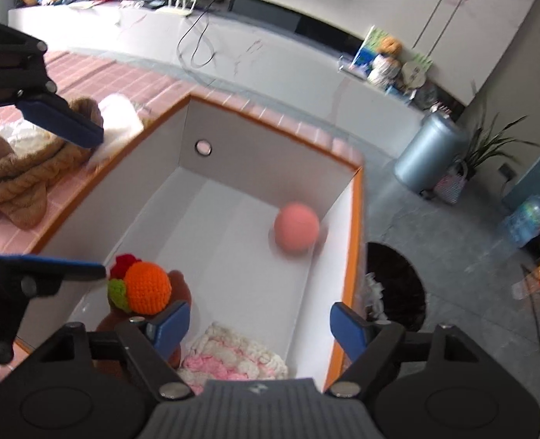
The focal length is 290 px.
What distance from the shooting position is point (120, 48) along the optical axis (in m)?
1.348

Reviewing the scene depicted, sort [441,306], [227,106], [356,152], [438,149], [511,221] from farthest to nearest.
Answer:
[511,221] > [438,149] > [441,306] > [356,152] > [227,106]

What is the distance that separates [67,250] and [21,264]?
0.385ft

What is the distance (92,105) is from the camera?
1.012ft

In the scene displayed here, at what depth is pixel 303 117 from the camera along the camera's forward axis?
1.448 meters

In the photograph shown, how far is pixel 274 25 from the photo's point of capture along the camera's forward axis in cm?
138.2

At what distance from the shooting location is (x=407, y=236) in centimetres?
112.5

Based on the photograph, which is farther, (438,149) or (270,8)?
(270,8)

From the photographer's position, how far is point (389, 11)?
45.14 inches

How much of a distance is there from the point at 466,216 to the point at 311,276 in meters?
1.615

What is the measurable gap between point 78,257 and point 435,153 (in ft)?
4.661

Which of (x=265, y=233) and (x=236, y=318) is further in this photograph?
(x=265, y=233)

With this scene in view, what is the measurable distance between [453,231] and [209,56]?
1.568 metres

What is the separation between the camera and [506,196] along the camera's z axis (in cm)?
166.8

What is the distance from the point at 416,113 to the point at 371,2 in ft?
2.153

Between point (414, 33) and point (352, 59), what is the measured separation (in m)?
0.403

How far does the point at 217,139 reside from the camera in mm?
327

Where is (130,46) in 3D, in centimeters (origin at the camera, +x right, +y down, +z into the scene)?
(-79.7, -103.0, 133.4)

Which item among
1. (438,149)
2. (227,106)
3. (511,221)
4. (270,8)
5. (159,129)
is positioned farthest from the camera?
(511,221)

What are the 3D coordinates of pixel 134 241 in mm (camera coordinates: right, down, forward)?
(-145, 22, 286)

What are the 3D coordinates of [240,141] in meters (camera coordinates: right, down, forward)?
(-0.033, -0.089, 0.322)

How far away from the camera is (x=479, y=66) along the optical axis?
116.4 centimetres
